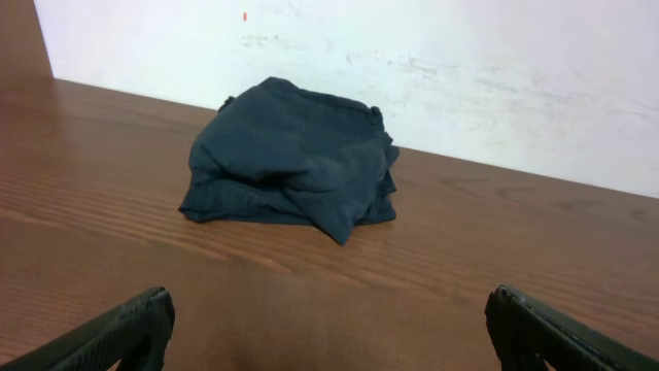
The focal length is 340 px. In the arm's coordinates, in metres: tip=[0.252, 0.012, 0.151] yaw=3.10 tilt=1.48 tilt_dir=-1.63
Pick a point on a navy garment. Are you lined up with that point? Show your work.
Navy garment: pixel (293, 154)
Going straight down, the gripper lands: below the image
Error right in the image ≈ -0.026 m
Error up in the image ≈ 0.262 m
Image right, in the arm's axes = (cos(yaw), sin(yaw)) = (cos(3.10), sin(3.10)) = (-0.999, 0.042)
Image up, in the arm's axes = (-sin(yaw), cos(yaw)) = (-0.042, -0.999)
Move = error right × image right + error up × image up = -0.026 × (-0.999, 0.042) + 0.262 × (-0.042, -0.999) = (0.015, -0.263) m
Target = tip + move = (0.252, 0.012) + (0.015, -0.263) = (0.267, -0.251) m
Distance to move = √(0.015² + (-0.263)²) = 0.263 m
Lined up (within 0.02 m)? 0.263 ≥ 0.02, so no
